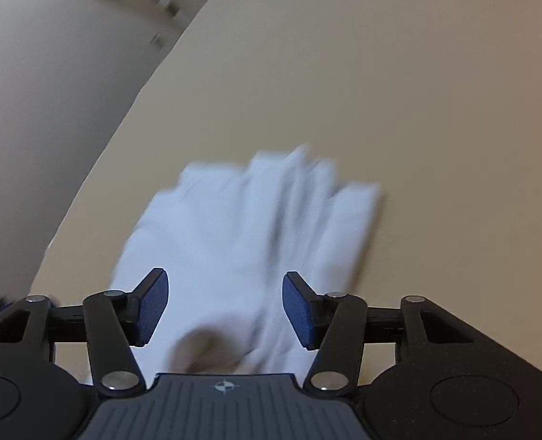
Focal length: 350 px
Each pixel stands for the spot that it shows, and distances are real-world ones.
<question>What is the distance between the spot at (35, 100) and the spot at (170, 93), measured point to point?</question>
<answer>Roughly 126.5 centimetres in a straight line.</answer>
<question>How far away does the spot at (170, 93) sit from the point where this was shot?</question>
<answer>I'd estimate 78.5 centimetres.</answer>
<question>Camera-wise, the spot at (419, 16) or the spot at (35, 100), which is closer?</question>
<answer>It looks like the spot at (419, 16) is nearer.</answer>
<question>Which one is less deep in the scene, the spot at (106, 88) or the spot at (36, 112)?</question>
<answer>the spot at (36, 112)</answer>
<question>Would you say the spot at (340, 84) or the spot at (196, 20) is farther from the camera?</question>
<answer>The spot at (196, 20) is the farther one.</answer>
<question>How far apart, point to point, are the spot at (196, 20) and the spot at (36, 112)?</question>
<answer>~103.3 centimetres</answer>
